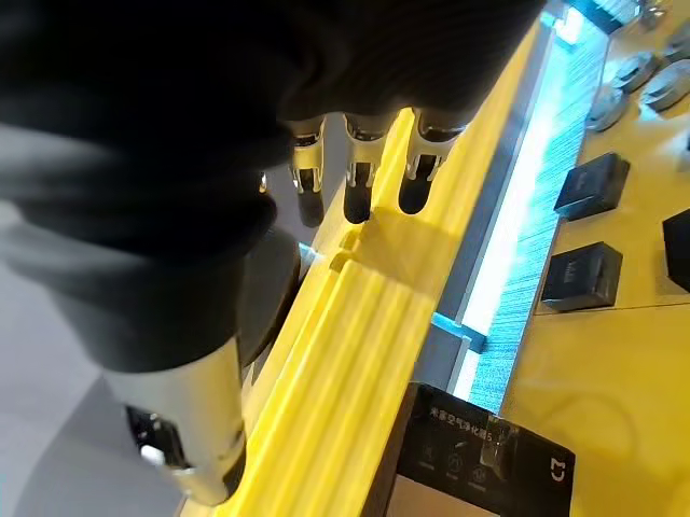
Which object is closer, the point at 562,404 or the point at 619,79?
the point at 562,404

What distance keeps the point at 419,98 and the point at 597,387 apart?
0.542 meters

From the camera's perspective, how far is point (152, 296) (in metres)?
0.061

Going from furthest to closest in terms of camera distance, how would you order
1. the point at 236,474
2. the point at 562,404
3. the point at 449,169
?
the point at 562,404 > the point at 449,169 > the point at 236,474

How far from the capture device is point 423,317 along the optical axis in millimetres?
173

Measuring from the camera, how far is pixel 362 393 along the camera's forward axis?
163 millimetres

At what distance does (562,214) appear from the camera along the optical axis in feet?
2.162

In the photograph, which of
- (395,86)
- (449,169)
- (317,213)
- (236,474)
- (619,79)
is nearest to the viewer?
(395,86)

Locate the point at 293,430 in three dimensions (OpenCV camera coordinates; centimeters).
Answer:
(-2.0, 7.7, 15.7)

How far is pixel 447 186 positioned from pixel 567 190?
1.962 feet

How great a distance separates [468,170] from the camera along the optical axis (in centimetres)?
20.4

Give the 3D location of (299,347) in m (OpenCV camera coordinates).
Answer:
(-0.019, 0.040, 0.169)

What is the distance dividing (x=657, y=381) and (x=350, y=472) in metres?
0.441

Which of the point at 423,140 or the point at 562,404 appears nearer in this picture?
the point at 423,140

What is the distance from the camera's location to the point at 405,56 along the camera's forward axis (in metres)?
0.064

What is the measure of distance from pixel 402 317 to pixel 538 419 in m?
0.481

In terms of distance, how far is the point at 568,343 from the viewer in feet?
1.697

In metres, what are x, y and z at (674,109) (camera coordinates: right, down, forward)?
(0.548, -0.257, 0.520)

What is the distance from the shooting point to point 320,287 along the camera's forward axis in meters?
0.178

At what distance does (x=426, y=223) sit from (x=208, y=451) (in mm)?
146

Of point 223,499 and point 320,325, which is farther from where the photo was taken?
point 320,325

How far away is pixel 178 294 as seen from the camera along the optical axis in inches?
2.46
